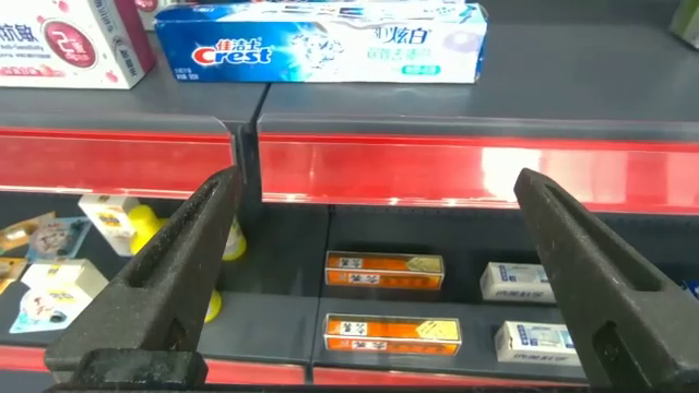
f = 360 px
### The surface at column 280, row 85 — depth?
23.5 centimetres

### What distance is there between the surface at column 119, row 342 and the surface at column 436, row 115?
18.4 centimetres

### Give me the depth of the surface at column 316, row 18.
21.4 centimetres

